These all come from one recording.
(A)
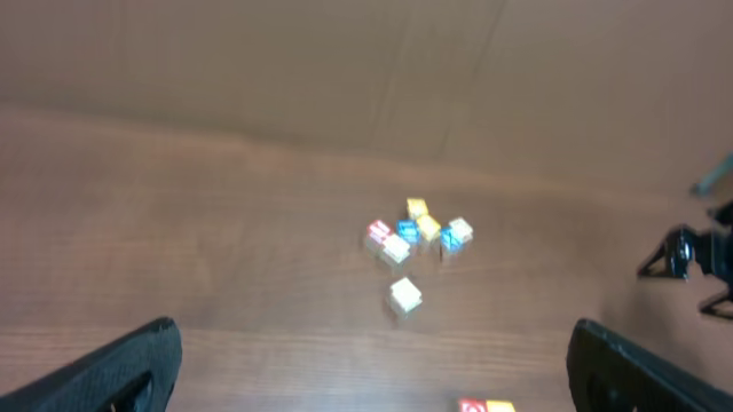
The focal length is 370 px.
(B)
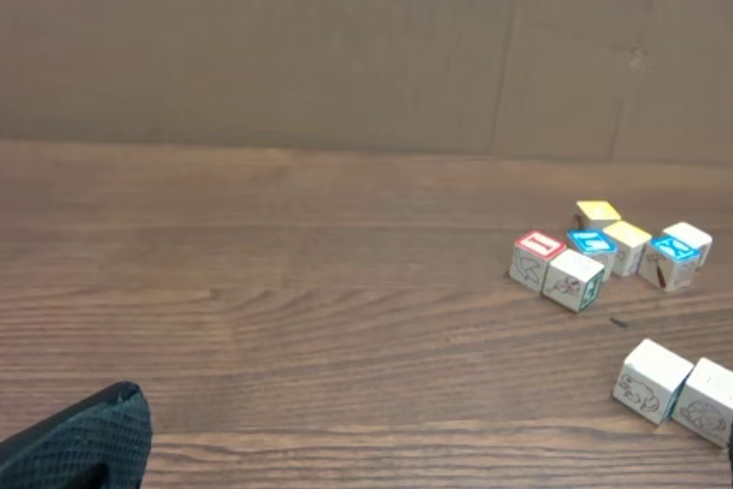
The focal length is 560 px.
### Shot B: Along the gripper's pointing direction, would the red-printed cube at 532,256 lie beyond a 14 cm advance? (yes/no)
yes

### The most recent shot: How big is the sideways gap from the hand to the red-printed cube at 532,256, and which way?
right by 7.5 cm

